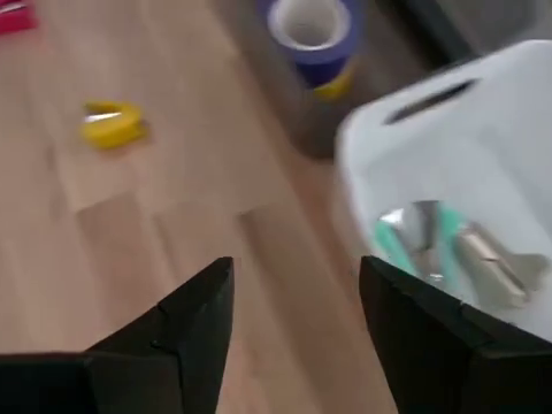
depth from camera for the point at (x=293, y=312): 8.7 inches
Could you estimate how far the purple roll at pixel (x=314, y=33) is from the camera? 8.6 inches
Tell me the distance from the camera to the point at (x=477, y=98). 8.5 inches
